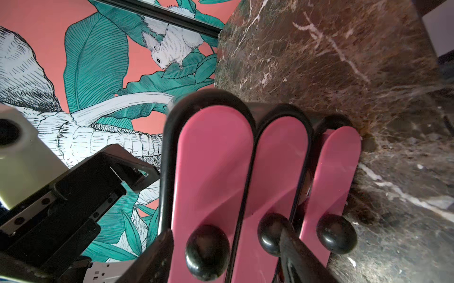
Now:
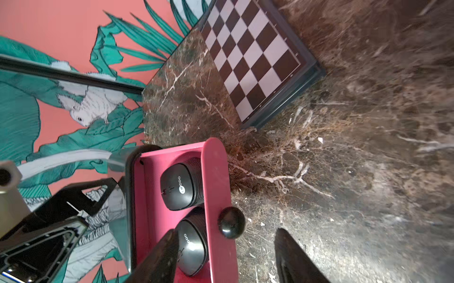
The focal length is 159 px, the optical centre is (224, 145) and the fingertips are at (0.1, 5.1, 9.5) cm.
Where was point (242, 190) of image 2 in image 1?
[351, 206]
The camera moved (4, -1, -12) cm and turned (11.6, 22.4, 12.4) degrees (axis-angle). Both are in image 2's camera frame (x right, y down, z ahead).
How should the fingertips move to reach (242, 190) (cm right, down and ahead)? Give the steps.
In image 1: (351, 206)
Lens distortion: small
Corrected for the turn = (351, 206) rotated by (-11.6, -22.4, -12.4) degrees = (287, 209)
Shift in x = 287 - 242 = 45 px
Pixels from centre = 287 - 224 = 63 px
Depth = (focal length × move right - pixels from centre × move ahead) / shift = (159 × 4 - 63 × (-12)) / 45 = (636 - (-756)) / 45 = 1392 / 45 = 30.9 cm
Right of the camera ≈ 3.5 cm
Down from the camera ≈ 8.2 cm
From the fingertips = (right, down, depth) - fingertips = (3.5, 8.2, 30.9) - (0.1, 5.1, 9.5) = (3.4, 3.1, 21.4) cm
Would closing now pinch that exact spot? no
